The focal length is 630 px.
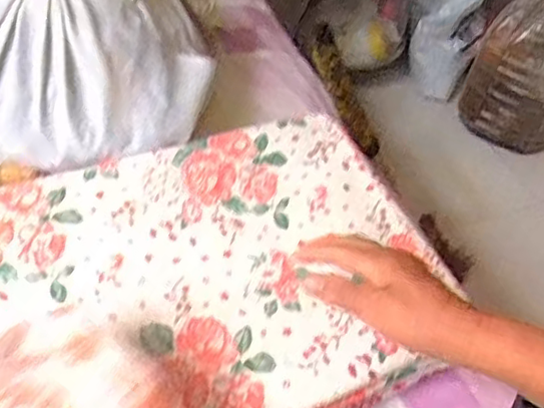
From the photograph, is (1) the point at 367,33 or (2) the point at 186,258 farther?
(1) the point at 367,33

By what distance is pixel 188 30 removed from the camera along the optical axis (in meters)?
0.700

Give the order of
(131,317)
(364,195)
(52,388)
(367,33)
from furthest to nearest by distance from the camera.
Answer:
1. (367,33)
2. (364,195)
3. (131,317)
4. (52,388)

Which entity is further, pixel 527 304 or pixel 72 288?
pixel 527 304

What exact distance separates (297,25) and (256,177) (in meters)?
1.112

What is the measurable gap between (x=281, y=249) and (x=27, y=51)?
1.010 feet

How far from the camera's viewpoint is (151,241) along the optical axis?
1.950ft

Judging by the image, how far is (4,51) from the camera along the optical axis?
0.588 m

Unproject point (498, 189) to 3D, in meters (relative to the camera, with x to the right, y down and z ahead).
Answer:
(0.568, -0.036, 1.572)

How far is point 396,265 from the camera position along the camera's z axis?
467 millimetres

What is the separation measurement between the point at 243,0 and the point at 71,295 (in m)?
0.584

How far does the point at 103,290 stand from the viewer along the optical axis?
1.823ft

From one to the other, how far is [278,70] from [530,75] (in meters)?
1.003

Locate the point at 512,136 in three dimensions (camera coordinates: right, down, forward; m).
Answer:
(0.714, -0.200, 1.845)

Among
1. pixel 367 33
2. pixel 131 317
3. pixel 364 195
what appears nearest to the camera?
pixel 131 317

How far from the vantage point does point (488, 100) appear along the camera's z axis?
1.650 metres

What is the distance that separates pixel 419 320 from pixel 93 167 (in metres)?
0.353

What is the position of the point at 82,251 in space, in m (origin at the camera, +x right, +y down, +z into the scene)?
(-0.172, 0.042, 0.577)

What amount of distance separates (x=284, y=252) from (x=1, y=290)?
253 millimetres

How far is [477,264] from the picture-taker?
1711mm

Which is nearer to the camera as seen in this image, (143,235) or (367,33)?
(143,235)

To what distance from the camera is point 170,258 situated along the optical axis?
1.928 ft

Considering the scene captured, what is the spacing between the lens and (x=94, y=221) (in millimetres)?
594
